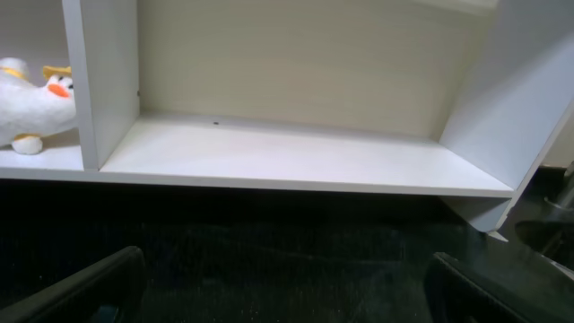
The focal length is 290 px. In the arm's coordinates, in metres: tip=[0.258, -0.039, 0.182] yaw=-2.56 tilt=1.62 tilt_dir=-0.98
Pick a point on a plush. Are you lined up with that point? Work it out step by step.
Plush: at (37, 107)
Spot straight below the gripper: below the image
Offset right in the image ≈ -0.248 m
Offset up in the image ≈ 0.202 m
Image right, in the arm's axes = (cos(yaw), sin(yaw)) = (cos(-2.56), sin(-2.56)) = (-0.836, -0.549)
Image up, in the arm's axes = (-sin(yaw), cos(yaw)) = (0.549, -0.836)
Move = offset right × image right + offset up × image up = -0.248 × (-0.836, -0.549) + 0.202 × (0.549, -0.836) = (0.318, -0.033) m
Goal = tip + move = (0.258, -0.039) + (0.318, -0.033) = (0.576, -0.072) m
Distance to move = √(0.318² + (-0.033)²) = 0.320 m
Lined up (within 0.02 m)? 0.320 ≥ 0.02, so no
